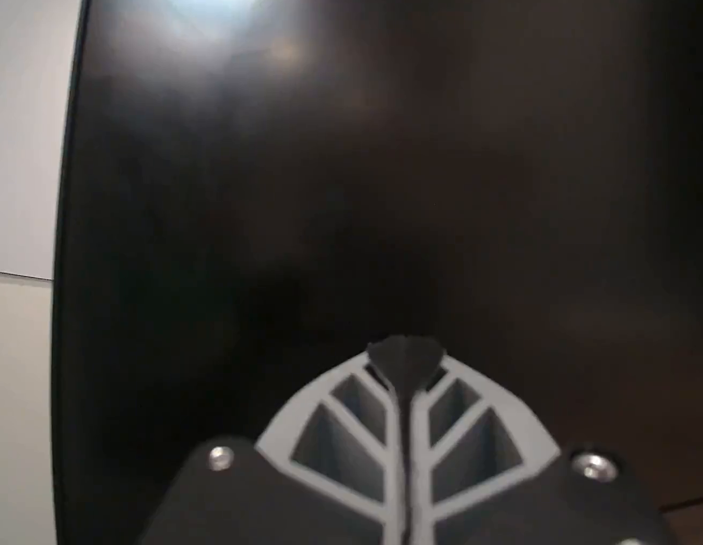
(1) How far back is the spot at pixel (31, 506) relative to the dark screen seen at (541, 55), as seen by the camera?
Solution: Depth-wise, the spot at pixel (31, 506) exceeds the dark screen seen at (541, 55) by 46.7 inches.
(2) How far back is the spot at pixel (414, 291) relative to the spot at pixel (399, 379), as seen by the camera?
Solution: Depth-wise, the spot at pixel (414, 291) exceeds the spot at pixel (399, 379) by 1.4 inches.
(3) How far back is the spot at pixel (38, 457) relative to the spot at pixel (186, 272), as seen by the camera?
Solution: Depth-wise, the spot at pixel (38, 457) exceeds the spot at pixel (186, 272) by 49.3 inches.
(4) Estimate the camera's range to the spot at pixel (558, 425).
Solution: Relative to the camera, the spot at pixel (558, 425) sits at a depth of 5.7 inches.
